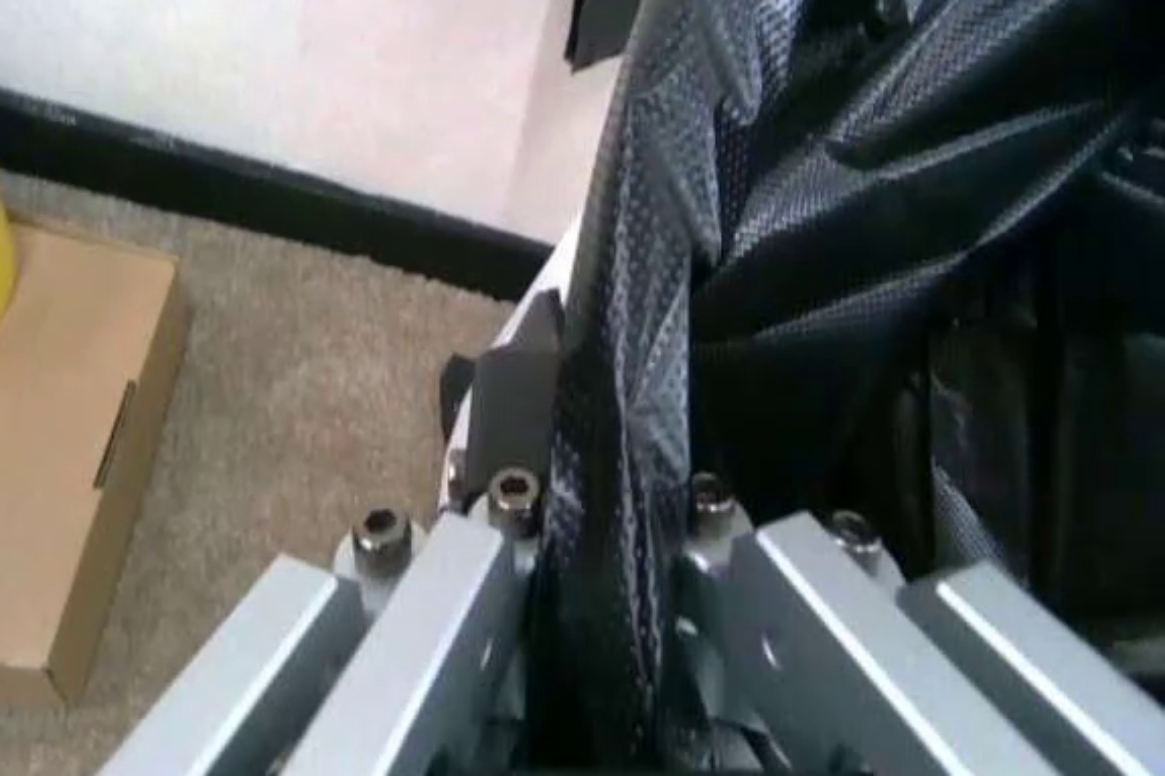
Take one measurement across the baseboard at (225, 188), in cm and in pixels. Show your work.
Physical size ≈ 4.4 cm
Edge pixels: (217, 219), (234, 156)
Size in pixels = sqrt((234 - 217)^2 + (219 - 156)^2) = 65 px
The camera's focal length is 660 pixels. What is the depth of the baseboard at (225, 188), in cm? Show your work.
Distance = focal length * physical size / size in pixels = 660 * 4.4 / 65 = 44.7 cm
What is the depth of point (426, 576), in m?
0.078
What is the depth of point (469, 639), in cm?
7.4
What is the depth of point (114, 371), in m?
0.350
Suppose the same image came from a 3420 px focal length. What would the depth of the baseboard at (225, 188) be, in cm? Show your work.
Distance = focal length * physical size / size in pixels = 3420 * 4.4 / 65 = 231.5 cm
